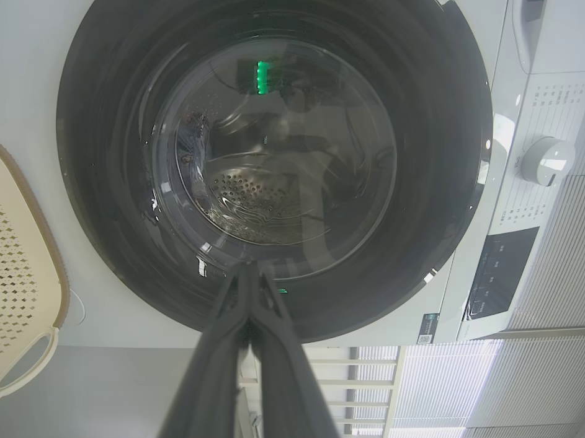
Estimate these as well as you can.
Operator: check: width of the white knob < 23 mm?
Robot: no
